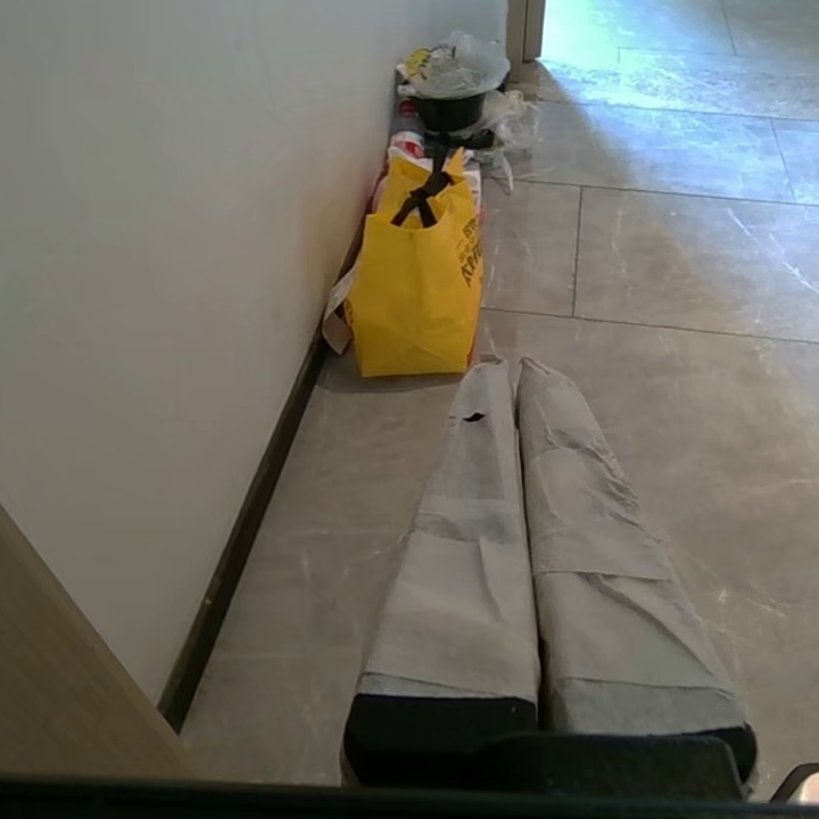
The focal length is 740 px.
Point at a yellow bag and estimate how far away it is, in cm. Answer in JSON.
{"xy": [413, 303], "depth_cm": 95.8}
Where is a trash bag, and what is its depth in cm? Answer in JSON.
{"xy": [458, 69], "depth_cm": 135.2}
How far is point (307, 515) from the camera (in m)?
0.92
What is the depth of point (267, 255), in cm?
87.0
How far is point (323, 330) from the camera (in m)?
1.10
